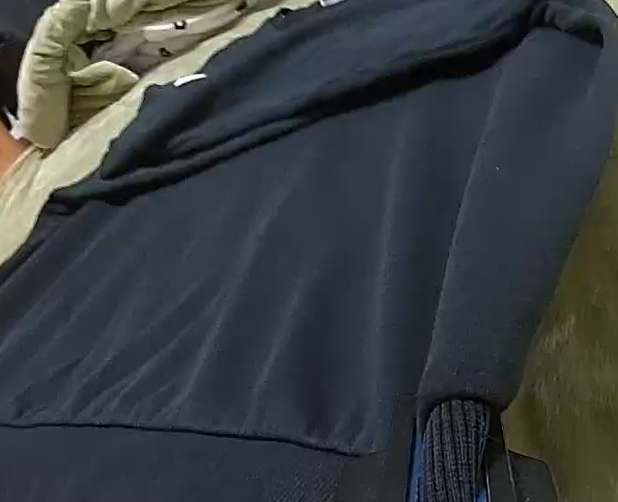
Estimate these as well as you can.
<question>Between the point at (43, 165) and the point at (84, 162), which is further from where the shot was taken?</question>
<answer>the point at (43, 165)</answer>
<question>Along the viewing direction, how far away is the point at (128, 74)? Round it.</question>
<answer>95 centimeters</answer>
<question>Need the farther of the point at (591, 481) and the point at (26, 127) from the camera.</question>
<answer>the point at (26, 127)</answer>
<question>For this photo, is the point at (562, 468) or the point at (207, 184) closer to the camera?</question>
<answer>the point at (562, 468)</answer>
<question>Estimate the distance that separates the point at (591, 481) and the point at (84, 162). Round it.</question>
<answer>78 centimeters</answer>
